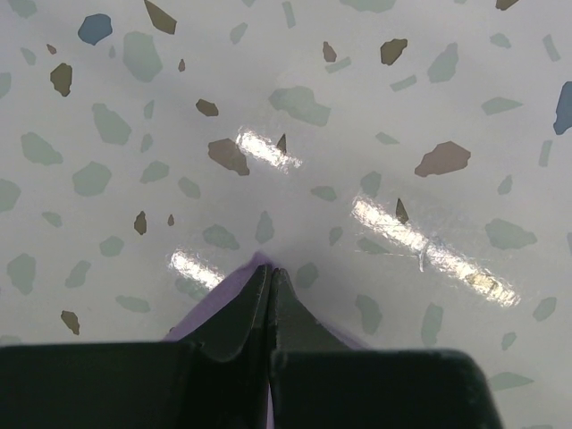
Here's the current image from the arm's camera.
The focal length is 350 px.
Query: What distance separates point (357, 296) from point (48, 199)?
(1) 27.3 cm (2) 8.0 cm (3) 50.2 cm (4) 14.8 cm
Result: (4)
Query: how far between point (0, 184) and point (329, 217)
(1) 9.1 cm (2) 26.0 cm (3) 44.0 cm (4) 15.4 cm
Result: (4)
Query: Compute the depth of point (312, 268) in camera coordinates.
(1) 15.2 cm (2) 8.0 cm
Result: (1)
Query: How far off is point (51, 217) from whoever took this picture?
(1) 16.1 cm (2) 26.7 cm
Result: (1)
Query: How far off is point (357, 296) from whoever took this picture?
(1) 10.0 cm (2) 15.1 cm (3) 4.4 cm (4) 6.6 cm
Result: (2)
